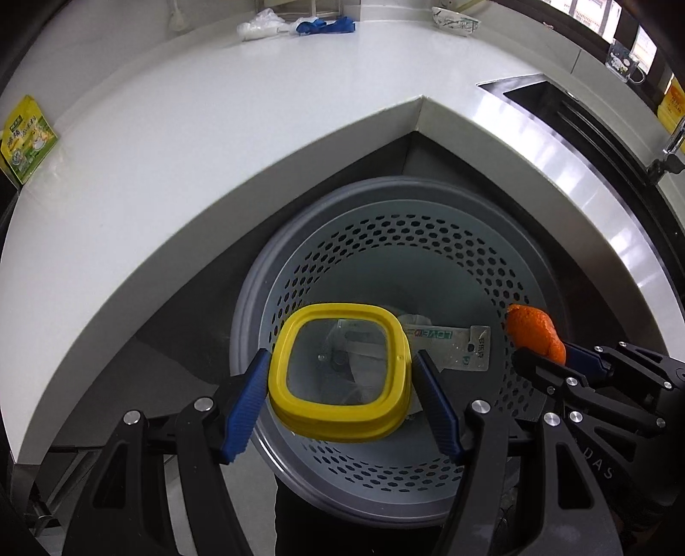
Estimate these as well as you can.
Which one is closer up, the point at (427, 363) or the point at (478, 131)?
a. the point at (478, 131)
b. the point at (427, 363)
b. the point at (427, 363)
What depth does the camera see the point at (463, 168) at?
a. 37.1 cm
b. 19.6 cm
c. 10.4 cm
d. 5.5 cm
b. 19.6 cm
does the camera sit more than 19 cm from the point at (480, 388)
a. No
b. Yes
b. Yes
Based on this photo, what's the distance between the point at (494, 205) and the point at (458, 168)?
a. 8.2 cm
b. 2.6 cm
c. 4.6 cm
c. 4.6 cm
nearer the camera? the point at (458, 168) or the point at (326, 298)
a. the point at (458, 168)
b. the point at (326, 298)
a. the point at (458, 168)
